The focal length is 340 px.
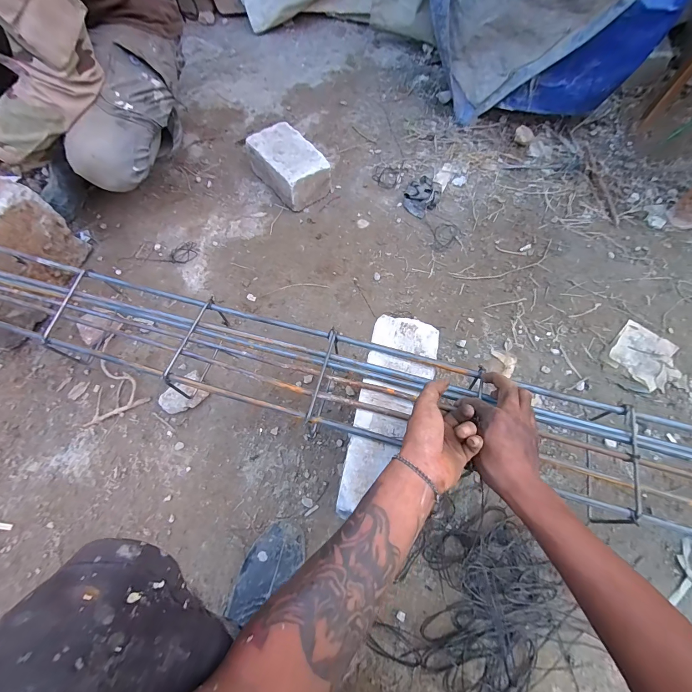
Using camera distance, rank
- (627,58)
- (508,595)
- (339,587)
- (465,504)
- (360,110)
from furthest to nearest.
(360,110) → (627,58) → (465,504) → (508,595) → (339,587)

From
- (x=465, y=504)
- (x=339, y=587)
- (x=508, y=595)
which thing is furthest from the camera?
(x=465, y=504)

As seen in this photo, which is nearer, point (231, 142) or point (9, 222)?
point (9, 222)

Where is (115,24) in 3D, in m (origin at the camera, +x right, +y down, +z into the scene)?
(-0.476, -0.664, 0.698)

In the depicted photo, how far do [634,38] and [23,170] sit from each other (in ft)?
5.33

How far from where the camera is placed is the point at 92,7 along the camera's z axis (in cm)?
66.5

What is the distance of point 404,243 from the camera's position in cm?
85.2

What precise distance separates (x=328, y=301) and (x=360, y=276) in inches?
4.08

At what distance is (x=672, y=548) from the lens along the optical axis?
555mm

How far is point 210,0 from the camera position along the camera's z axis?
1.28 m

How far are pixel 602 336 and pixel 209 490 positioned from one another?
861mm

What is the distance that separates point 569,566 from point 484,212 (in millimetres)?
825

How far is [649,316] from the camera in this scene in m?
0.75

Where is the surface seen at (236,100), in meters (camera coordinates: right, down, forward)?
(-0.368, -0.820, 1.132)

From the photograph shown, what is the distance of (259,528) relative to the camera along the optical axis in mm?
576

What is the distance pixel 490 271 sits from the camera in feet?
2.65

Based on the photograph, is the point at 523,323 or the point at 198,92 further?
the point at 198,92

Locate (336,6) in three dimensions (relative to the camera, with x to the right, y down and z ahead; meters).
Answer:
(-0.033, -1.217, 1.211)

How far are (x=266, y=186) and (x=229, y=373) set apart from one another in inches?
22.14

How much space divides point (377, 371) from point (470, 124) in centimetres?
96.9

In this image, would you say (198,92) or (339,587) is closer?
(339,587)

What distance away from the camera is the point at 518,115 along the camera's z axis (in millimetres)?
1053

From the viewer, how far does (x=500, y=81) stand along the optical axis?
949 millimetres
